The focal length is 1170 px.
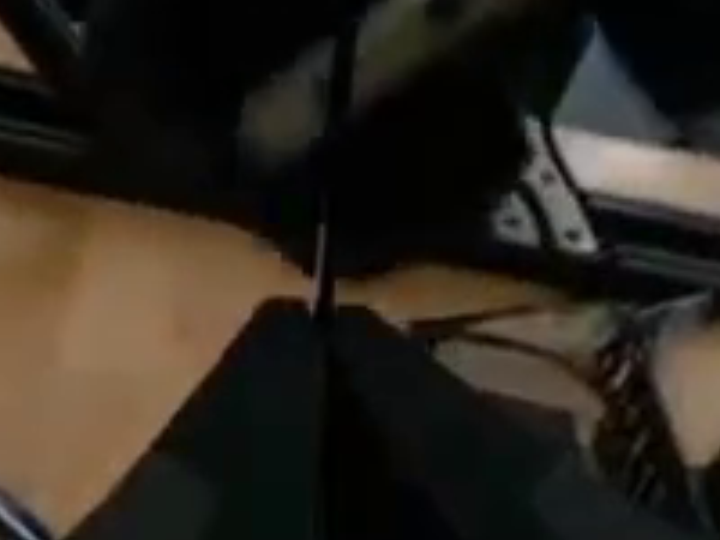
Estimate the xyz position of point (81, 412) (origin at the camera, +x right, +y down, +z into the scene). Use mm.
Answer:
(-100, 51, 410)

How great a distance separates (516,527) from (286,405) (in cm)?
2.1

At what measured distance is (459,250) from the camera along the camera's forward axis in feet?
1.80

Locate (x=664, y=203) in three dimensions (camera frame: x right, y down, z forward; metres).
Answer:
(0.163, -0.038, 0.656)

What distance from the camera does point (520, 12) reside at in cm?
17.2

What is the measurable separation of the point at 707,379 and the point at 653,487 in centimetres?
12.4

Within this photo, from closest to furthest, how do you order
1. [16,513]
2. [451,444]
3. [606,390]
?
[451,444], [16,513], [606,390]

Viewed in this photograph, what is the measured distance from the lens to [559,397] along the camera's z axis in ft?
1.62

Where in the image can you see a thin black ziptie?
(347, 45)

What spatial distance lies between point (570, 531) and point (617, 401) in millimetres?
422

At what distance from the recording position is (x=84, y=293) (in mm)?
464

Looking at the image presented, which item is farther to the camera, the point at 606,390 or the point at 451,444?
the point at 606,390

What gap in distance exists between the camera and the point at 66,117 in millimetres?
529

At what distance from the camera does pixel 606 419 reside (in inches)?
19.13

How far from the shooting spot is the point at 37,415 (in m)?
0.40

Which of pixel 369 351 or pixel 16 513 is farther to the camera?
pixel 16 513

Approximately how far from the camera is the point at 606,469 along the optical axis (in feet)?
1.55
